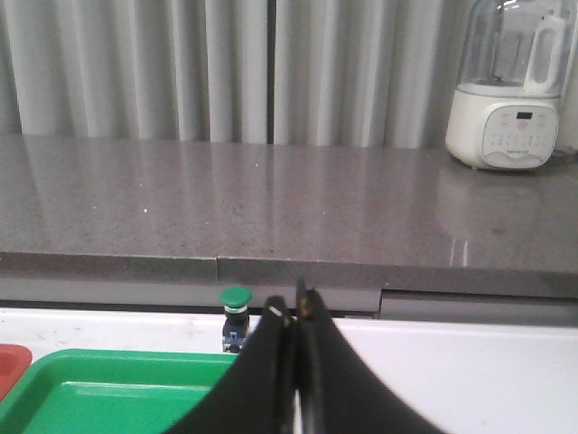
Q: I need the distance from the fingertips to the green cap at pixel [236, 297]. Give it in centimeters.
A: The gap is 43.5 cm.
